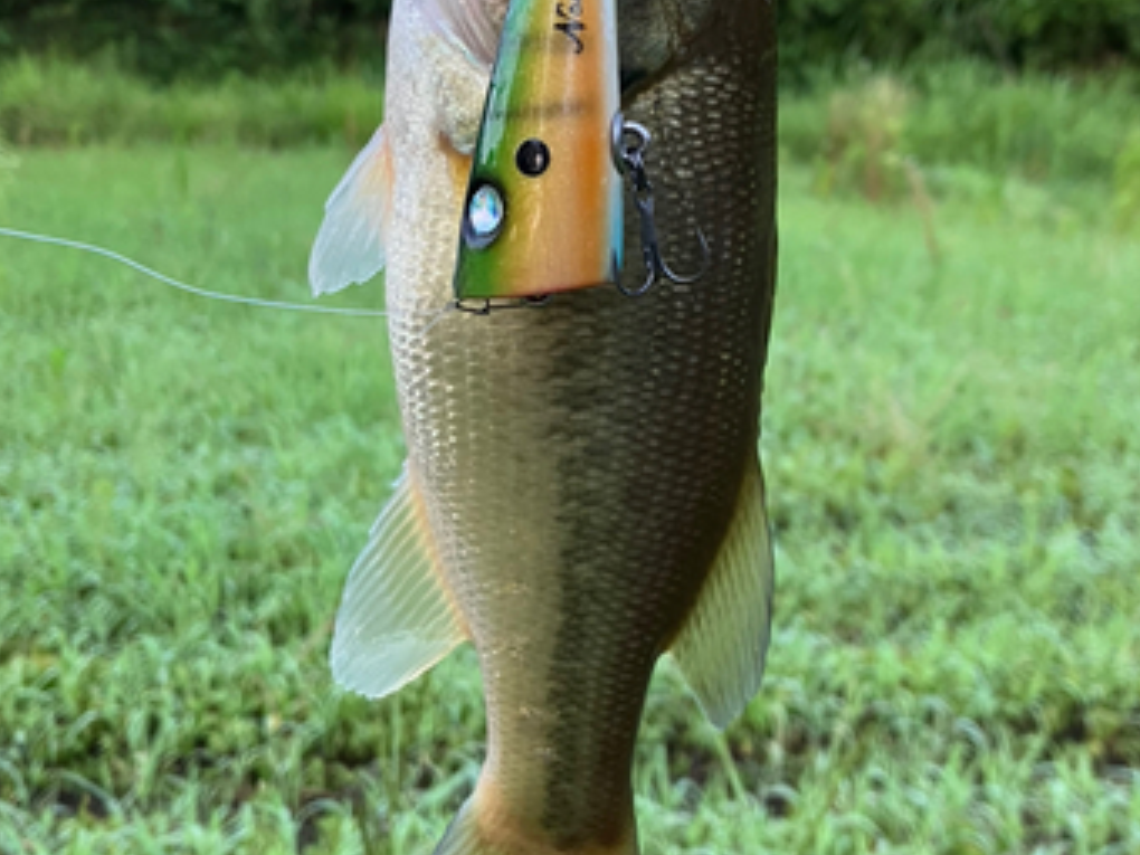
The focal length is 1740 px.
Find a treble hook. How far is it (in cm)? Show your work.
Position in the image: (645, 209)
Edge pixels: (621, 115), (665, 279)
Apparent span = √((665 − 621)² + (279 − 115)²) = 170 px
Real span ≈ 2.8 cm
Distance from the camera = focal length × real span ÷ apparent span = 1740 × 2.8 ÷ 170 = 28.7 cm
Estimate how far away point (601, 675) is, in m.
0.333
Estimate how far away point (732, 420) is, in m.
0.322
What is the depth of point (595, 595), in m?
0.327
